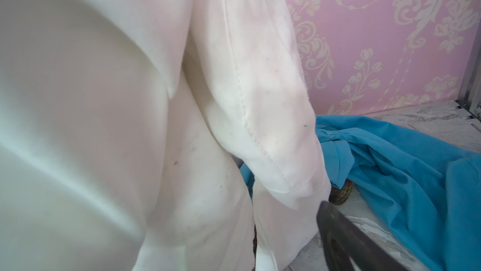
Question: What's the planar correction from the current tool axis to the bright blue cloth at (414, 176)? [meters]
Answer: right 0.287 / down 0.119

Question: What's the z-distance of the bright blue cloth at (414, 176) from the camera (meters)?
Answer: 0.271

